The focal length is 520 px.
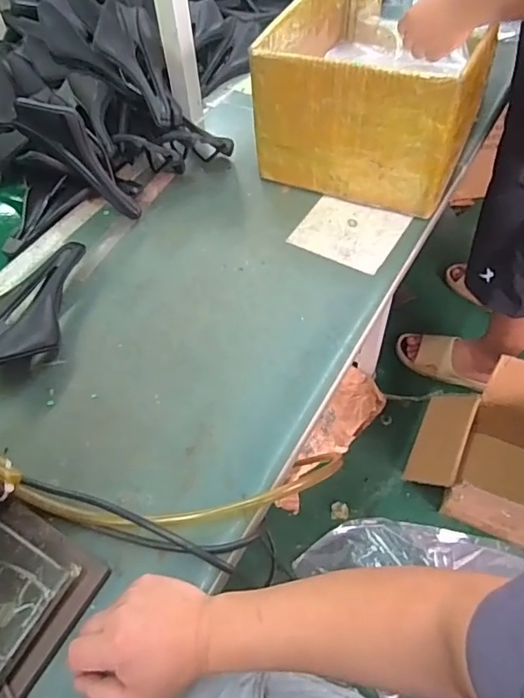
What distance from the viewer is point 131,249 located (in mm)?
808

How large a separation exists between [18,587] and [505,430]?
114.9 centimetres

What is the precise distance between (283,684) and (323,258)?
53.3 centimetres

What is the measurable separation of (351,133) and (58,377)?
1.755 ft

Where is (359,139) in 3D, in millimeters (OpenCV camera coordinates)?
(139, -305, 744)

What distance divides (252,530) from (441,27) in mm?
778

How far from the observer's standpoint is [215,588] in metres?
0.53

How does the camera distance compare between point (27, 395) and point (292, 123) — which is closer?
point (27, 395)

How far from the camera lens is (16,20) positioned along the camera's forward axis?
99.2 cm

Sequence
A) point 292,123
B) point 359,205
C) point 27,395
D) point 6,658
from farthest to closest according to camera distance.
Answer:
1. point 359,205
2. point 292,123
3. point 27,395
4. point 6,658

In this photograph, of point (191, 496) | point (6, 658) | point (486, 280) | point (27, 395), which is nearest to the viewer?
point (6, 658)

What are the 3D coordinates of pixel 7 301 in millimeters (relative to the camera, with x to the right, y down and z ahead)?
(-357, -67, 702)

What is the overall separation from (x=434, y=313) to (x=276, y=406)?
1.08 m

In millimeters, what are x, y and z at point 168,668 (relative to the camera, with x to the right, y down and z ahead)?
(-80, 266, 443)

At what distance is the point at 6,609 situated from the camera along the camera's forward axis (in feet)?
1.57

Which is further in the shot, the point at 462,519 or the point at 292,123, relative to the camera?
the point at 462,519

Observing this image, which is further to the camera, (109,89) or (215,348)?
(109,89)

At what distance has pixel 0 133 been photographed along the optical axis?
2.912ft

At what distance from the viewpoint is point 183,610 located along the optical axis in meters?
0.47

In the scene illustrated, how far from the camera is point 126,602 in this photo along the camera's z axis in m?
0.46

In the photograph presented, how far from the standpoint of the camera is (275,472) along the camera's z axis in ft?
1.94

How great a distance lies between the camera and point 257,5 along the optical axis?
1.26 m

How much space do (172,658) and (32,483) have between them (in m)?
0.24
